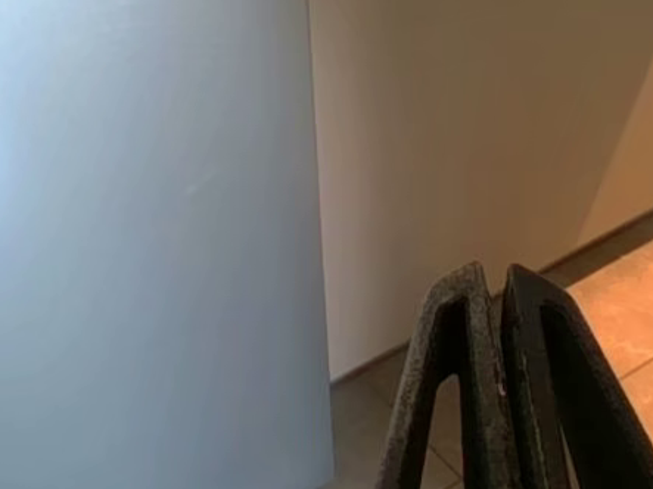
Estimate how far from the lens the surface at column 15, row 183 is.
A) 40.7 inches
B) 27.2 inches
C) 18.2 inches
B

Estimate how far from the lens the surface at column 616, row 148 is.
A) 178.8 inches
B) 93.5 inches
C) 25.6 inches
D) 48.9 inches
D

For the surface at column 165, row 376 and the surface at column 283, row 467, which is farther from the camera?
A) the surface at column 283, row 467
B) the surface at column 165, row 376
A

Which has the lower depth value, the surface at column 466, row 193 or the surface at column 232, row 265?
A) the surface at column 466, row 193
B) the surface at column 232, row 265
B

